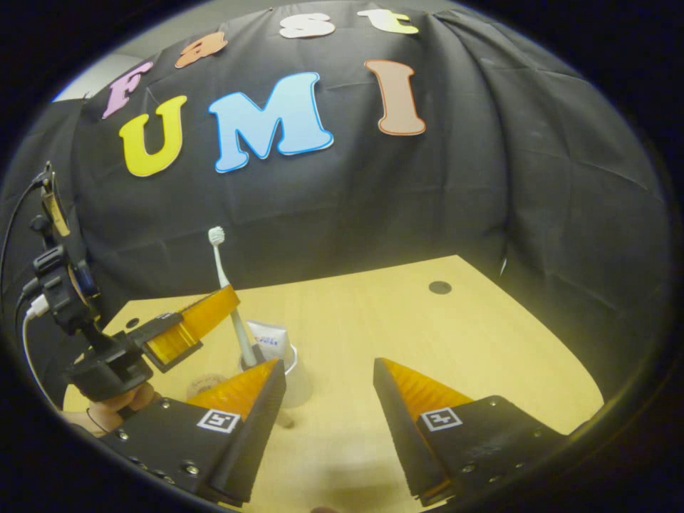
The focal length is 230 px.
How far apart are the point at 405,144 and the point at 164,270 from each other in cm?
90.3

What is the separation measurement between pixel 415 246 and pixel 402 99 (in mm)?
506

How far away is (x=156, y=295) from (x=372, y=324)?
81.8 cm

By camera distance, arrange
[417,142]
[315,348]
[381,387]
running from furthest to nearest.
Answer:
[417,142] → [315,348] → [381,387]

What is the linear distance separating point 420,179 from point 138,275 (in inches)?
41.41

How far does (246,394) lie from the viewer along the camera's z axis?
0.291 feet

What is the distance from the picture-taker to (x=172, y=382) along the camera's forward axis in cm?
26.5

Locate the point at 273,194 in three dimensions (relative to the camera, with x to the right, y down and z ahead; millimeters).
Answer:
(-182, -192, 575)

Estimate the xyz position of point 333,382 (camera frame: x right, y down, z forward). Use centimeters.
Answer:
(-1.1, 21.4, 29.5)

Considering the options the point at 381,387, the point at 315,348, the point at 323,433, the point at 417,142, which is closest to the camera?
the point at 381,387

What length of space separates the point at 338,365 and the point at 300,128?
61.6 centimetres

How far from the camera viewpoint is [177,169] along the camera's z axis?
508 millimetres

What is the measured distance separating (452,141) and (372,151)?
25.1 centimetres

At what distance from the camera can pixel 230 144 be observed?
1.653 ft

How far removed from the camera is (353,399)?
26.2 cm

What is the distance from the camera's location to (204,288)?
26.47 inches

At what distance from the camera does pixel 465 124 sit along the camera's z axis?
19.63 inches

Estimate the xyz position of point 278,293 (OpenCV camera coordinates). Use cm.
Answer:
(-15.8, 10.6, 54.9)

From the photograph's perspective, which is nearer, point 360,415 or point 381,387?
point 381,387

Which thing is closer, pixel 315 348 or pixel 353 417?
pixel 353 417

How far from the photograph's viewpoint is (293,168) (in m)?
0.553

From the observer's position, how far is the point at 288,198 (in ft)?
1.916

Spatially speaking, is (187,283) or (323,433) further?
(187,283)
